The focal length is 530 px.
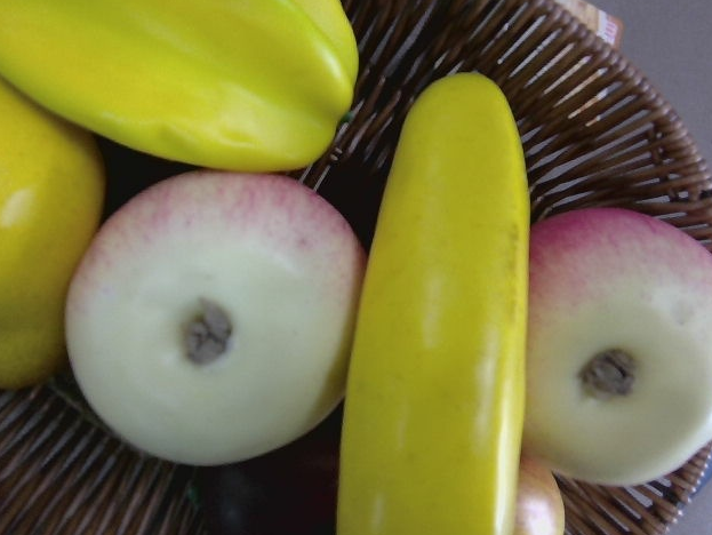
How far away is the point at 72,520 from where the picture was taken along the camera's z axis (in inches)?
6.72

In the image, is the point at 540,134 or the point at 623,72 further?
the point at 540,134

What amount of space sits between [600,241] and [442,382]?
0.06 meters

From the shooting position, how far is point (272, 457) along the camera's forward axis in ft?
0.50

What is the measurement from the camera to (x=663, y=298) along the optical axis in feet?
0.43

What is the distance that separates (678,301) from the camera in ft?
0.44

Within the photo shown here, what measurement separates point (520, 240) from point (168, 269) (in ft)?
0.26

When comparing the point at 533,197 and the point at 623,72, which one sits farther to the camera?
the point at 533,197

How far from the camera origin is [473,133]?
0.13m

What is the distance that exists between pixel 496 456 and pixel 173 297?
3.06 inches

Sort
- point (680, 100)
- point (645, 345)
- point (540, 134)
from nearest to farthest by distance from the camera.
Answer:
point (645, 345) → point (540, 134) → point (680, 100)

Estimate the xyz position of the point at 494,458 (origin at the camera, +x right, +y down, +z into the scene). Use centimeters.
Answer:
(2.8, 3.9, 10.8)

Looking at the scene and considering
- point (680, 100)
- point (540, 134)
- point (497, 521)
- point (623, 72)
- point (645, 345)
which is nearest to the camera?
point (497, 521)

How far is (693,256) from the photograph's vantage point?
140 mm

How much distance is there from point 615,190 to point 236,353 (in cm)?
14.2

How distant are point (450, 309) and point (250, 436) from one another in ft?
0.19

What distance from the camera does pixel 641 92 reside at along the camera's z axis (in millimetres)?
161

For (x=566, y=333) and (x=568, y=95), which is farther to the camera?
(x=568, y=95)

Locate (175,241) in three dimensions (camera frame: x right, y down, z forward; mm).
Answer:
(-41, -6, 120)

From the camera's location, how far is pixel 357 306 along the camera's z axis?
13.0 cm

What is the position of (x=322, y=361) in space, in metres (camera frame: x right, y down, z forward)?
(-0.008, 0.022, 0.125)

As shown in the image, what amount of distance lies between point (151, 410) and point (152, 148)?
6.0cm

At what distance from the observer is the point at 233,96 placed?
12.4cm
